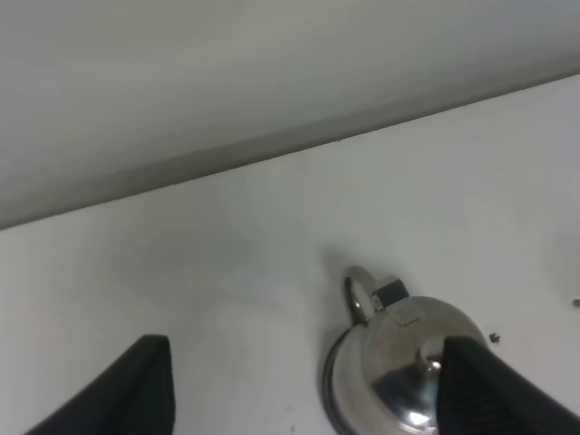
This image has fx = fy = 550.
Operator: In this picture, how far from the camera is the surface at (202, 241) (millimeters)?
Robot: 418
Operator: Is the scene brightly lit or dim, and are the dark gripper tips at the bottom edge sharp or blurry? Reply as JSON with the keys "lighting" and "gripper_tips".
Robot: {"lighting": "dim", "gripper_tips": "blurry"}
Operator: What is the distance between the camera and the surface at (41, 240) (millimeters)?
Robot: 407
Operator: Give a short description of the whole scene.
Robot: A shiny, rounded metal vessel with a lid, resembling a small kettle or teapot, sits on a pale, plain surface toward the lower right. Two dark, blurred gripper tips reach in from the bottom edge, and a grey band runs diagonally across the top of the view.
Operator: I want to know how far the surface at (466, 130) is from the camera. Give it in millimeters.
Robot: 487
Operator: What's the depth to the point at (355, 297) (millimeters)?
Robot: 392
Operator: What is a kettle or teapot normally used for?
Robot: Heating or brewing and pouring hot drinks
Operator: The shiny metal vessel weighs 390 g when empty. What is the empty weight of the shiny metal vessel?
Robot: The shiny metal vessel weighs 390 g when empty.
